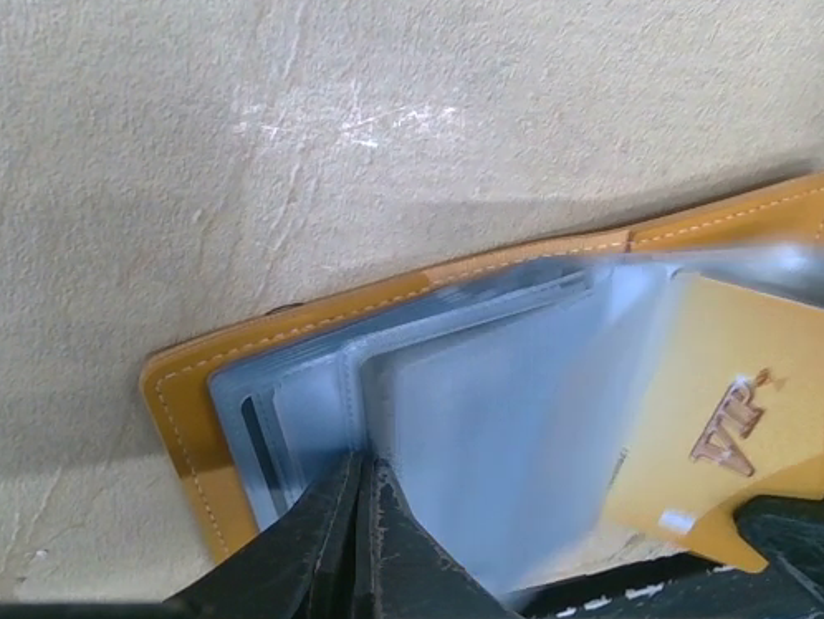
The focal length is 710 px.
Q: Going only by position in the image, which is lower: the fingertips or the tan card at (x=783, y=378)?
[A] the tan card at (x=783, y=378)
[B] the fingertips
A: [B]
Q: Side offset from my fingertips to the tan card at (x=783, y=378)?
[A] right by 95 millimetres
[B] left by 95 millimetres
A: [A]
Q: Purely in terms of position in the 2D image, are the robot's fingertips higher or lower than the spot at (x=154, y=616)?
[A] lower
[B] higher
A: [B]
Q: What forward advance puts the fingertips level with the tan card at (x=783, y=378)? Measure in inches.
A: 0.8 inches
